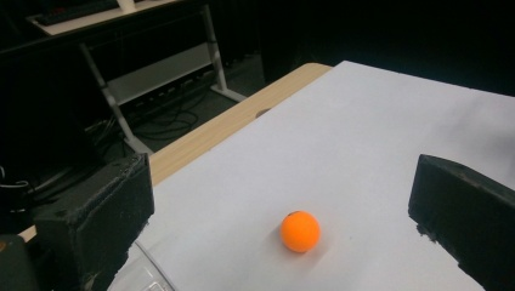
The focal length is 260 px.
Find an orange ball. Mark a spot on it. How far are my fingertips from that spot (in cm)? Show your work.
Where the fingertips would meet: at (279, 163), depth ≈ 11.4 cm
Orange ball: at (299, 227), depth ≈ 26.0 cm
Forward = object depth − fingertip depth = 26.0 − 11.4 = 14.6 cm
Right of the fingertips ≈ 3.2 cm
Down from the fingertips ≈ 7.3 cm
Distance = √(forward² + right² + down²) = √(14.6² + 3.2² + 7.3²) = 16.6 cm
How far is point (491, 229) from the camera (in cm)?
6.0
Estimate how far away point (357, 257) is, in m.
0.267
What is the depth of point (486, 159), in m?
0.342
